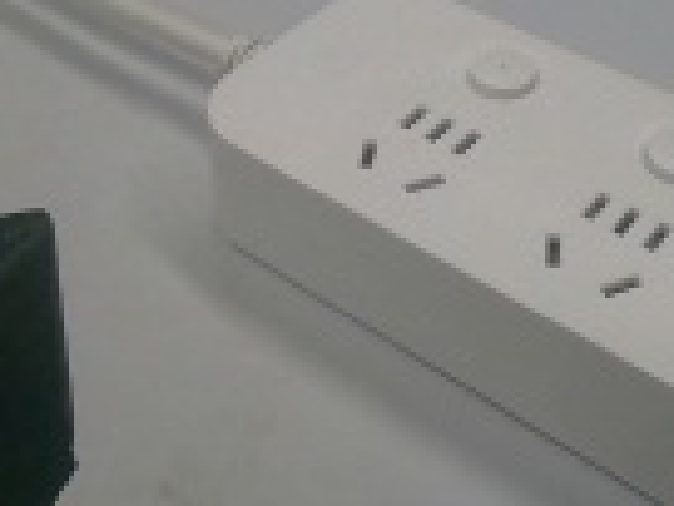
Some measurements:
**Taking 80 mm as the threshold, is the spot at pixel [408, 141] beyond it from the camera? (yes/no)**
Yes

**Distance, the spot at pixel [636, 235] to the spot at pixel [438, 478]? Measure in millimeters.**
56 mm

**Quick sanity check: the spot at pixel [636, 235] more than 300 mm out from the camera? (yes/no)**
No

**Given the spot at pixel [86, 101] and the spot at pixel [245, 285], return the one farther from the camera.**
The spot at pixel [86, 101]

